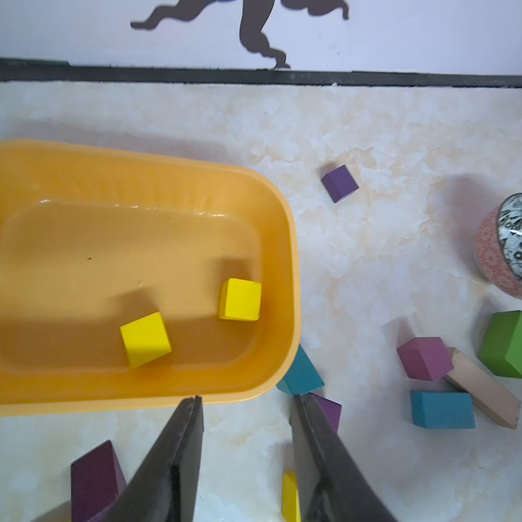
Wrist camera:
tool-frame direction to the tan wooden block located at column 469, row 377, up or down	down
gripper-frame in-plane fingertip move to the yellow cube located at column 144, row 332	left by 7.5 cm, then down by 6.1 cm
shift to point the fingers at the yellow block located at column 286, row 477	right by 3.4 cm, then down by 17.7 cm
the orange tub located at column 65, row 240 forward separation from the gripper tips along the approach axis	16.3 cm
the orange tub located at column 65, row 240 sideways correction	left by 15.3 cm
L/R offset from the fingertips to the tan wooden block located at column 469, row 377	right by 22.9 cm
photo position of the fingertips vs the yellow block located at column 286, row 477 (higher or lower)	higher
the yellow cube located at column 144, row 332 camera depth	21.7 cm
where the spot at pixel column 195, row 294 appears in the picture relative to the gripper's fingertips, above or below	above
